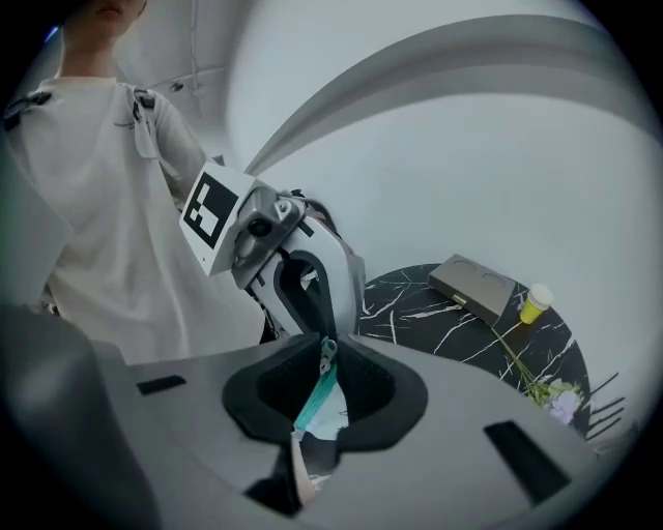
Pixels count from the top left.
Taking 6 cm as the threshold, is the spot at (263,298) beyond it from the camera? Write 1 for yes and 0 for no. 1
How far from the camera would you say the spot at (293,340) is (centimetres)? 9.7 cm
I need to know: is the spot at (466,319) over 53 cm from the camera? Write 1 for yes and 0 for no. 0
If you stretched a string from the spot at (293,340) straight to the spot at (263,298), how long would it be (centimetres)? 5.6 cm
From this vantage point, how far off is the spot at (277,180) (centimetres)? 163.7 cm
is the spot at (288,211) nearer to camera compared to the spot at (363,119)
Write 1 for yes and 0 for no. 1
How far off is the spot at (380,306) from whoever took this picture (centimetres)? 44.8 cm
